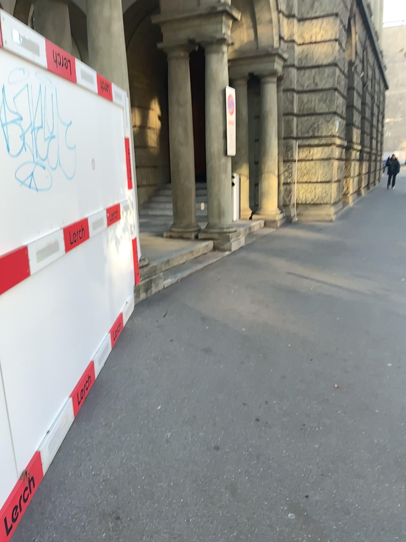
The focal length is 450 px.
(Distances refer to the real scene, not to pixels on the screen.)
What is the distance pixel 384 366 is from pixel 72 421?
7.31 feet

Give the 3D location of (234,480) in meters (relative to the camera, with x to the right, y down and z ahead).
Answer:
(0.16, 1.04, 2.18)

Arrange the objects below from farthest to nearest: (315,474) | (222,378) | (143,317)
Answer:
(143,317) > (222,378) > (315,474)

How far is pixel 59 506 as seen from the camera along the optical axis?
80.5 inches

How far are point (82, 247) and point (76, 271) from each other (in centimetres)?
22

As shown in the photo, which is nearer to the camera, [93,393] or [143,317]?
[93,393]

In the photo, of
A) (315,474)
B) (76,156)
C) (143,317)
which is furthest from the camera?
(143,317)

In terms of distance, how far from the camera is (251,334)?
156 inches

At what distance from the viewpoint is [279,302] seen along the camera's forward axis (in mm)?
4770

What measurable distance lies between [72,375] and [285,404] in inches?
52.7

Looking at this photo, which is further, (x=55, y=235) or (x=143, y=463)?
(x=55, y=235)

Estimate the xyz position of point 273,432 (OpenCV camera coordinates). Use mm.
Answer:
(401, 946, 2559)

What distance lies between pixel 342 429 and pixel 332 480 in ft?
1.48

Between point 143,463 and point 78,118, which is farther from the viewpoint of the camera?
point 78,118

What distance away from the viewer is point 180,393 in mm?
3004

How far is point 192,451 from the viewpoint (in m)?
2.40

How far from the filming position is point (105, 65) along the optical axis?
450 centimetres

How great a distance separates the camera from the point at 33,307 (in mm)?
2203

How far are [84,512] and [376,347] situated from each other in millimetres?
2579

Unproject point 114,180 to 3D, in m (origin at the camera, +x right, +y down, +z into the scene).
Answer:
(-0.79, -0.77, 4.07)

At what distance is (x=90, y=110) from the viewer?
324 cm

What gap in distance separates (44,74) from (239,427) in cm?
221

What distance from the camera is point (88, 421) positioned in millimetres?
2701
